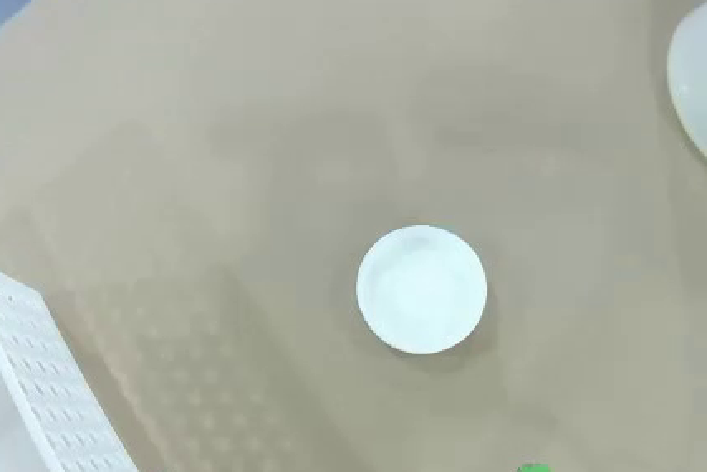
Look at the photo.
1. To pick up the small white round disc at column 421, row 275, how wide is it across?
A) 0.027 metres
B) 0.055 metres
B)
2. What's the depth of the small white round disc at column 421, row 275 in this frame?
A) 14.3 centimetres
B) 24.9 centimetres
B)
